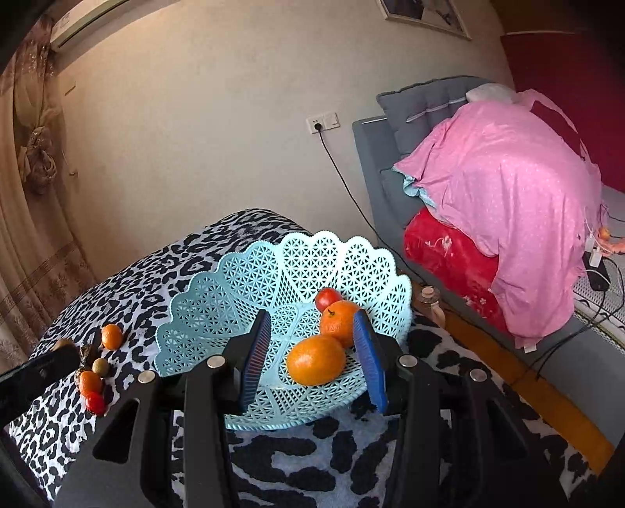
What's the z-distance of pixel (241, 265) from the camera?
10.7 inches.
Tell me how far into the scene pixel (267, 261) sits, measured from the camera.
11.0 inches.
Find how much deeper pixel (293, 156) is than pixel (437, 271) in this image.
6.8 inches.
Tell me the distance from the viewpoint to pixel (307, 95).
42.0 inches.
